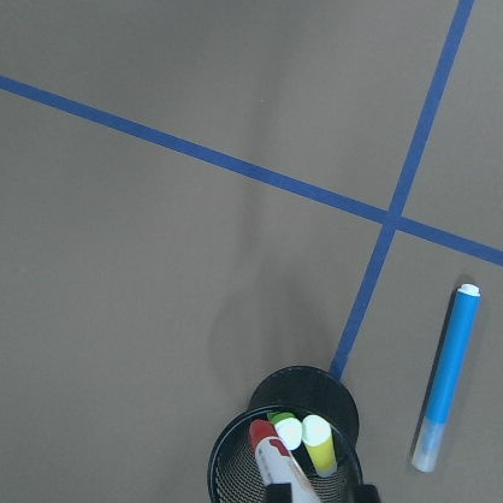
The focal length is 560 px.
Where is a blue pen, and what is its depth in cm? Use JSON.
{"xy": [445, 382], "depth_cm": 38.5}
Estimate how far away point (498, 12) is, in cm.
38.9
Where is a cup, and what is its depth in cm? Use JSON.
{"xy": [231, 468], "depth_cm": 34.2}
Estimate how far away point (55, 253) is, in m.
0.438
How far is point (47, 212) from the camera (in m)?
0.439
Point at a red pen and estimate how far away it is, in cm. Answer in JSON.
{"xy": [277, 455], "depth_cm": 22.4}
